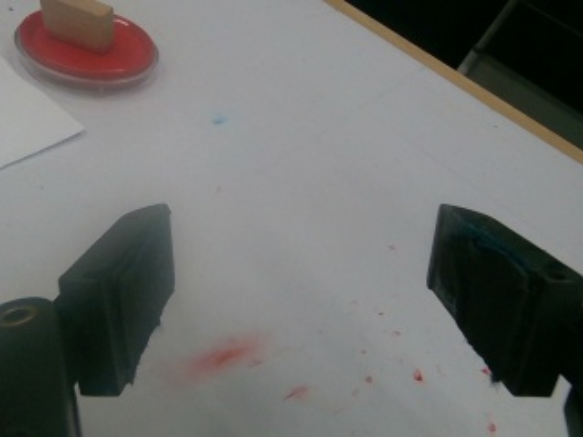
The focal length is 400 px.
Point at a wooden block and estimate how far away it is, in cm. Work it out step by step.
Position in the image: (77, 19)
Edge pixels: (44, 23), (112, 28)
Apparent size = √((112 − 44)² + (28 − 23)²) = 68 px
Actual size ≈ 3.7 cm
Distance from the camera = focal length × actual size / apparent size = 400 × 3.7 / 68 = 21.8 cm
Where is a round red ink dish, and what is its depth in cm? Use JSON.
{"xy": [57, 60], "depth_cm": 21.9}
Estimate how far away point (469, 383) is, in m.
0.181
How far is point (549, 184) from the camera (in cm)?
32.9
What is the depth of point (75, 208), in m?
0.178
